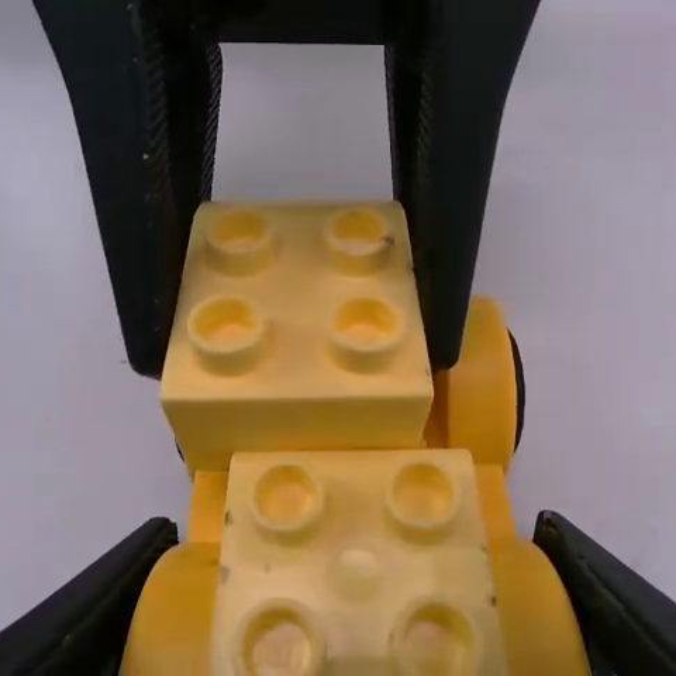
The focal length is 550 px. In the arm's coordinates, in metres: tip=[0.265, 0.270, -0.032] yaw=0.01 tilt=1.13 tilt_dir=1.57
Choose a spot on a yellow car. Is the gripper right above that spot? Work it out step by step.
Yellow car: at (173, 613)
Spot straight below the gripper: (352, 546)
Error right in the image ≈ -0.021 m
Error up in the image ≈ -0.016 m
Image right, in the arm's axes = (cos(yaw), sin(yaw)) = (cos(0.01), sin(0.01)) = (1.000, 0.010)
Image up, in the arm's axes = (-sin(yaw), cos(yaw)) = (-0.010, 1.000)
Move = error right * image right + error up * image up = -0.021 * (1.000, 0.010) + (-0.016) * (-0.010, 1.000) = (-0.021, -0.016) m
Target = tip + move = (0.265, 0.270) + (-0.021, -0.016) = (0.244, 0.254) m
Distance to move = sqrt((-0.021)^2 + (-0.016)^2) = 0.026 m
Lined up (within 0.02 m)? 0.026 >= 0.02, so no
